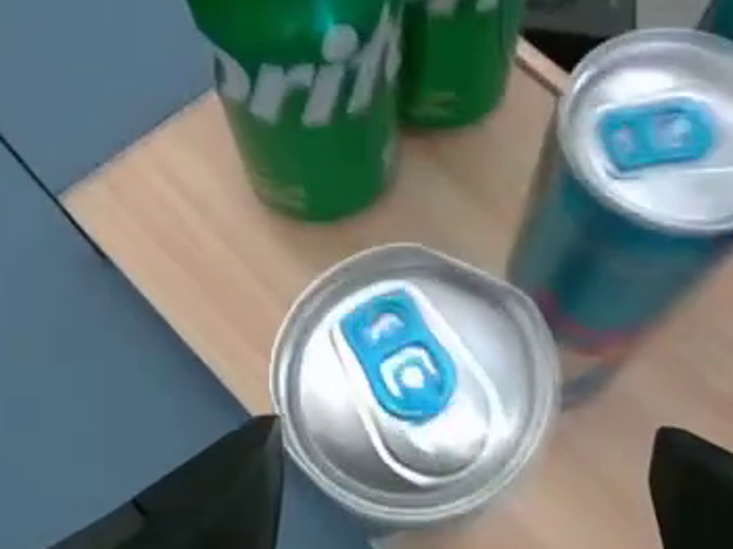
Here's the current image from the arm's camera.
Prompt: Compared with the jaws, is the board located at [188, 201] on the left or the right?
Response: left

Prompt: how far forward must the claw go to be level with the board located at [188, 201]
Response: around 0.189 metres

